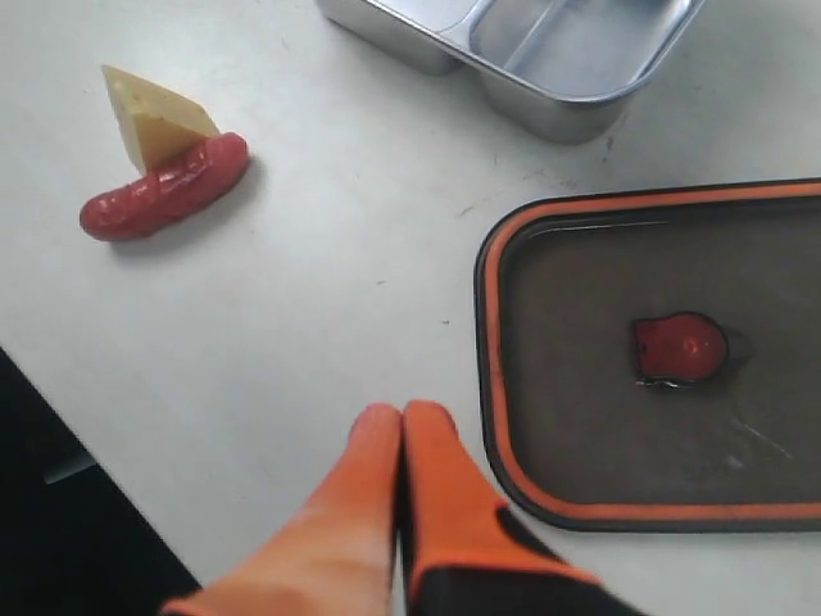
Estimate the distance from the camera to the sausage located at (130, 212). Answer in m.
0.330

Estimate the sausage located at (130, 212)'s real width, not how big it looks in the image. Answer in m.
0.028

